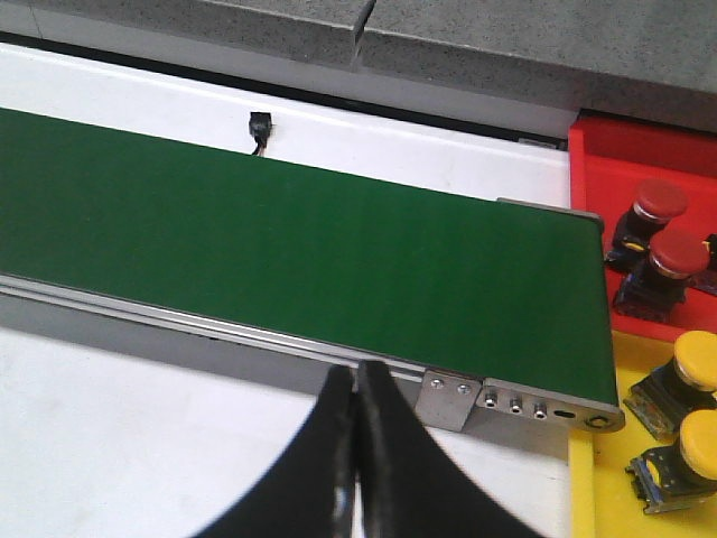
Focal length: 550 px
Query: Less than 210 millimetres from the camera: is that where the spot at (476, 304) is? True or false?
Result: False
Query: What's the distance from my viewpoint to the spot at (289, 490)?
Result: Approximately 70 millimetres
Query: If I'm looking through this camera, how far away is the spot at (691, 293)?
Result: Approximately 451 millimetres
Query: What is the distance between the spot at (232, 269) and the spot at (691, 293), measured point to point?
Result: Approximately 365 millimetres
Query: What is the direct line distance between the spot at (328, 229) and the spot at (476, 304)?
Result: Approximately 113 millimetres
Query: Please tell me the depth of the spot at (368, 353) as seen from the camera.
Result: Approximately 325 millimetres
